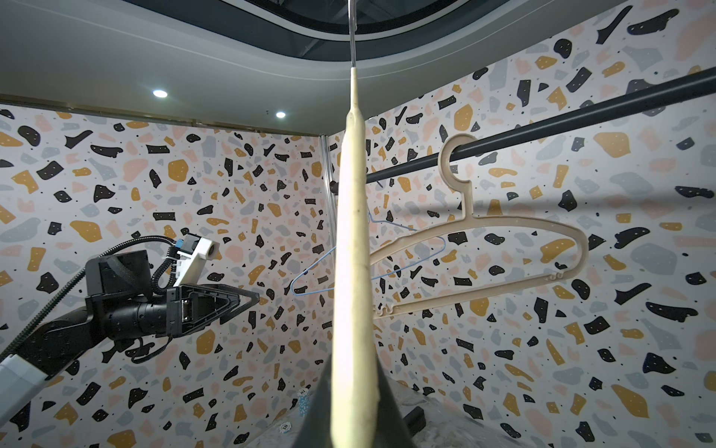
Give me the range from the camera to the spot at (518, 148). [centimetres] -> I'd say 62.7 centimetres.
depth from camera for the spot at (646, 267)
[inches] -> The camera is 19.3 inches from the spot at (646, 267).
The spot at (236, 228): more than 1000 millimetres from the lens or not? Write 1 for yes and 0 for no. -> 0
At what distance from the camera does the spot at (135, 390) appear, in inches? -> Depth: 25.7 inches.
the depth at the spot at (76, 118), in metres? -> 0.615 metres, roughly.
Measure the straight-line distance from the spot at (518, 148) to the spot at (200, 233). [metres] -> I'd say 0.931 metres.
